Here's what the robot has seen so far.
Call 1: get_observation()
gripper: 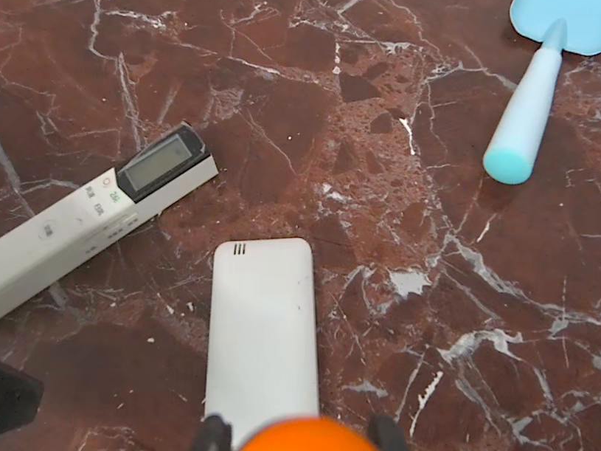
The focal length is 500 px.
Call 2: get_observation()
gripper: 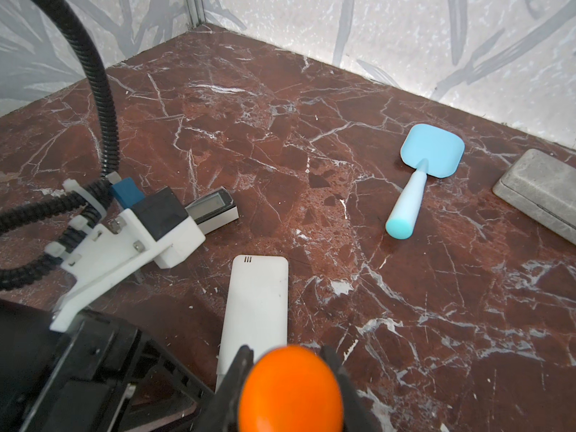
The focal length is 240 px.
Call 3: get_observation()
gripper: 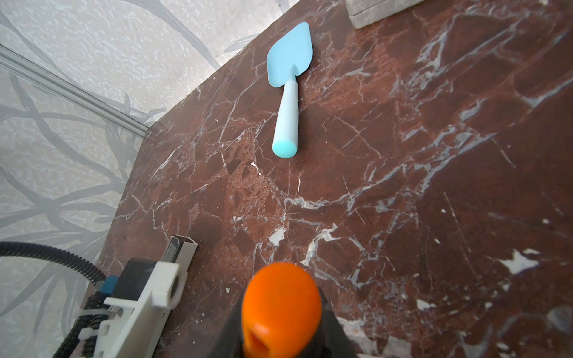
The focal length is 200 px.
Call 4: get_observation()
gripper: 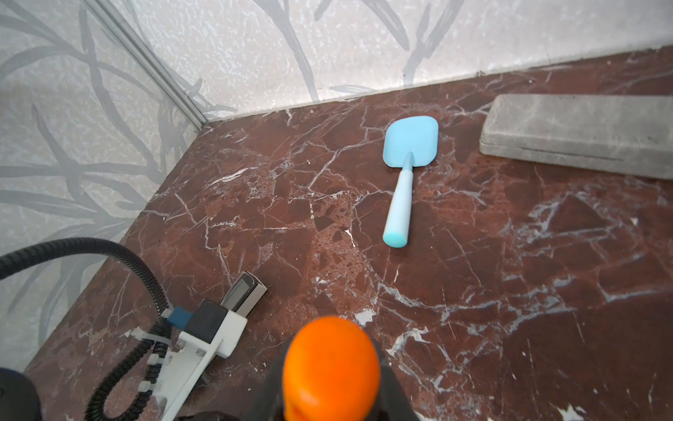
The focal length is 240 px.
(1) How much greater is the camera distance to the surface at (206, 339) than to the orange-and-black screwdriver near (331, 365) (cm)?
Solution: 13.3
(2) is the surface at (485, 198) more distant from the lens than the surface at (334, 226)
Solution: no
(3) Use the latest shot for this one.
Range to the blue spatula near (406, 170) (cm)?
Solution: 31.2
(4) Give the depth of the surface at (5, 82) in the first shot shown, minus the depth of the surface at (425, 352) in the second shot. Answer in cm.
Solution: 15.2
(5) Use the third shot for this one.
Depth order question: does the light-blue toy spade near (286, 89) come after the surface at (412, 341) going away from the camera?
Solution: yes
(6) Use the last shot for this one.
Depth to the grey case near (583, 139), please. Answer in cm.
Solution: 23.9
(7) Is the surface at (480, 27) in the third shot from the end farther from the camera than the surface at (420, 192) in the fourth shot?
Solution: yes
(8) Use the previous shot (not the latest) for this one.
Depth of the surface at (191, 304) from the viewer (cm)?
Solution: 23.8
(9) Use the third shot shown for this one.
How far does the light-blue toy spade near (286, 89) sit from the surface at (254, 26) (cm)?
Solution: 27.3
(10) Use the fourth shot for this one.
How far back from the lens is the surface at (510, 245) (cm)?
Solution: 24.1
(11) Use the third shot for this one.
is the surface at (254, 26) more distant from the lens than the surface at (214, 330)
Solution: yes
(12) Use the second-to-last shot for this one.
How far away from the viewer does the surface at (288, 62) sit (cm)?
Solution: 27.5
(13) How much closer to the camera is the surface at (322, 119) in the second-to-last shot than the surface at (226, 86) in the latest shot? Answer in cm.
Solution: 37.4
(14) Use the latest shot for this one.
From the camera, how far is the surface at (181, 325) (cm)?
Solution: 19.6
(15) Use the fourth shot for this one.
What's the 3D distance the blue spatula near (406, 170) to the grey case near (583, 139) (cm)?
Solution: 16.4
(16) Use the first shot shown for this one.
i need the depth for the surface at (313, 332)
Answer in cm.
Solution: 25.9
